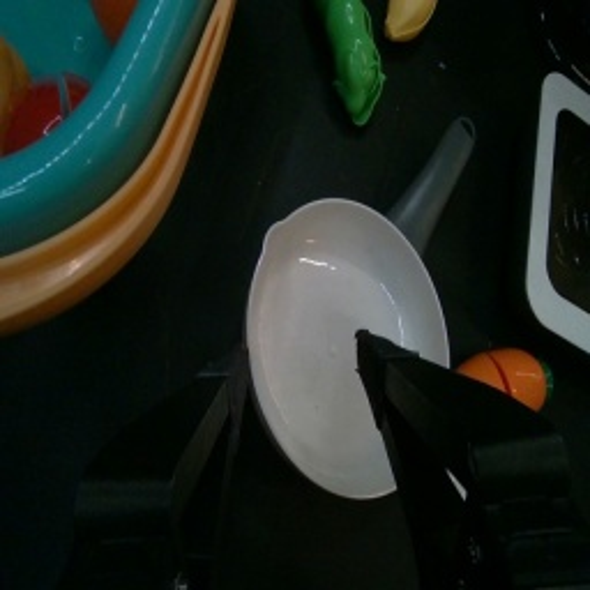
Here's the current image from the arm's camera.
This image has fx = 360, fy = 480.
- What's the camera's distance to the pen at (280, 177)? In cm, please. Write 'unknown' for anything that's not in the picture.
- unknown
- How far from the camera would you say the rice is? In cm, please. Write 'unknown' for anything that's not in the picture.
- unknown
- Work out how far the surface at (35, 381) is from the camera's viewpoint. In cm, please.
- The surface at (35, 381) sits about 19.1 cm away.
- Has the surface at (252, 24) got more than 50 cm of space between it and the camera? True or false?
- false
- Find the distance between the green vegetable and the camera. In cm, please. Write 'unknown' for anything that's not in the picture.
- It's roughly 25.2 cm from the lens.
